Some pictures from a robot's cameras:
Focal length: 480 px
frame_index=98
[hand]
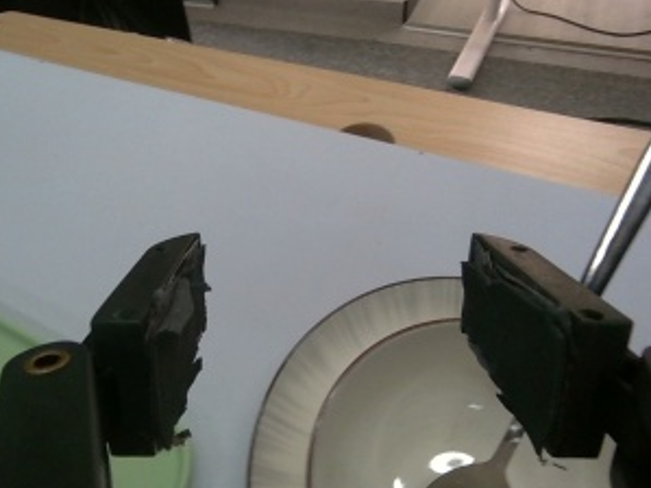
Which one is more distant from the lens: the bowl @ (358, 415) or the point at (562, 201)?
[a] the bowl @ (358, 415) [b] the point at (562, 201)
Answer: b
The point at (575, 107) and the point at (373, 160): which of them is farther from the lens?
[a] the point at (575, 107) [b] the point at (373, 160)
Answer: a
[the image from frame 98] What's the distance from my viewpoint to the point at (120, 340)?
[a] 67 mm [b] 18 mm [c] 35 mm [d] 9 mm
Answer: a
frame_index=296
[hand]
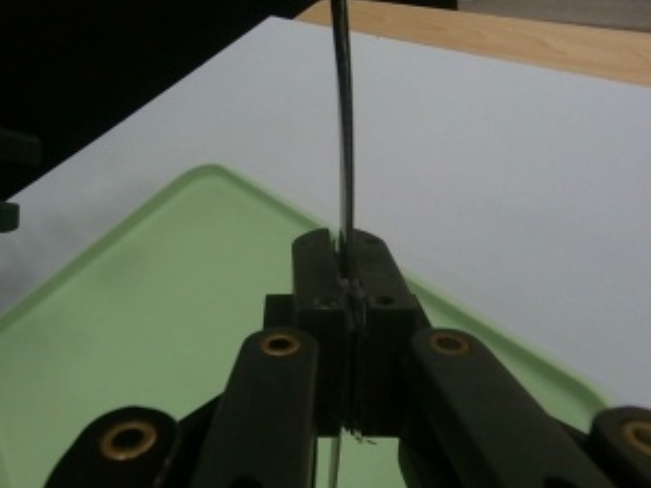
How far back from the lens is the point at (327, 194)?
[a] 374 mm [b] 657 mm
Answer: a
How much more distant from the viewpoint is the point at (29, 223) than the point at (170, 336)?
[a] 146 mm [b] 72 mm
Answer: a
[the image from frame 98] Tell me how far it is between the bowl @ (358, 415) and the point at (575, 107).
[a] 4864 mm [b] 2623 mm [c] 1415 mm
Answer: c
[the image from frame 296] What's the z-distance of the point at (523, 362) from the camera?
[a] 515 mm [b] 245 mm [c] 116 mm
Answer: b
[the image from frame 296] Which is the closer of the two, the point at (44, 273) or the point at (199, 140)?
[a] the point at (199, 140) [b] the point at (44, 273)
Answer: b
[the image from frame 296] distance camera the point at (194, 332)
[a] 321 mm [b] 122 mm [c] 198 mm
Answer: a
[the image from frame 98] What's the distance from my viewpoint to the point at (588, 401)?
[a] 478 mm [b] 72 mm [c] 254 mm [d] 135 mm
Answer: b
